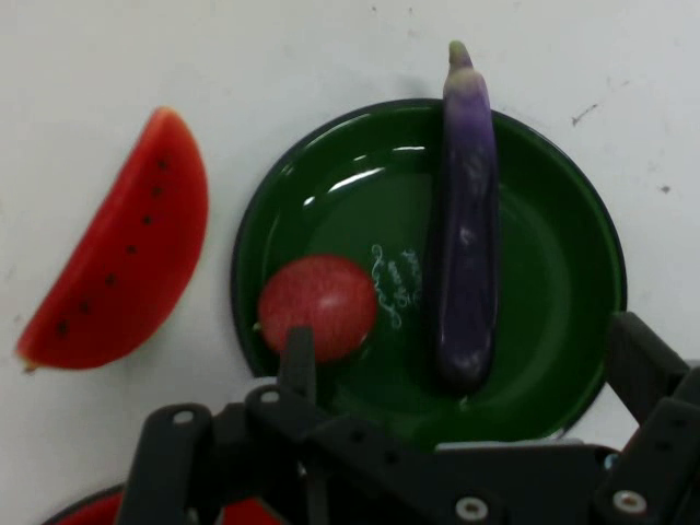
The long purple eggplant width (millimetres)? Leave out the unit.
Answer:
36
Give an estimate of the distance between the long purple eggplant at (463, 235) and the green plate at (346, 194). Report lengths in millimetres. Leave out the unit.
Answer:
91
I need the length of the long purple eggplant. Report lengths in millimetres. Leave out the unit.
Answer:
185
